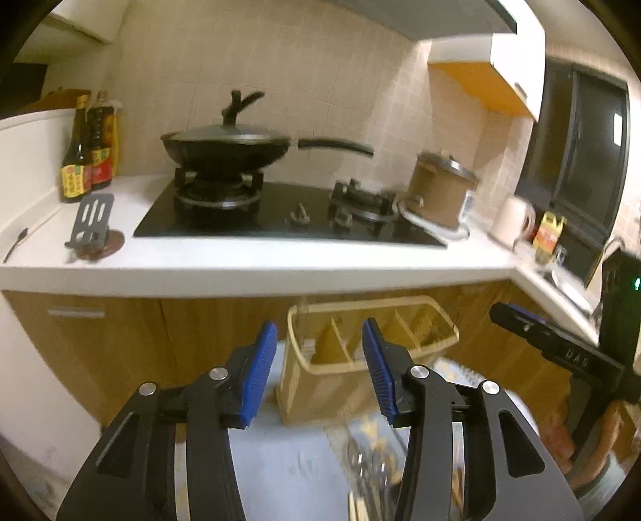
Operator: Which of the two, the spot at (454,255) or the spot at (130,290), is further from the camera?
Robot: The spot at (454,255)
Operator: What's the distance between the spot at (290,89) and the spot at (255,95)?
Robot: 40.9cm
Operator: I'm trying to tell which is farther from the camera, the white kettle or the spot at (249,190).
Robot: The white kettle
Operator: Find the distance between the white counter seen at (240,265) and the spot at (200,176).
Robot: 31.3cm
Operator: Can the camera see the lidded wok right now?
Robot: Yes
Operator: Can the camera see the brown rice cooker right now?
Robot: Yes
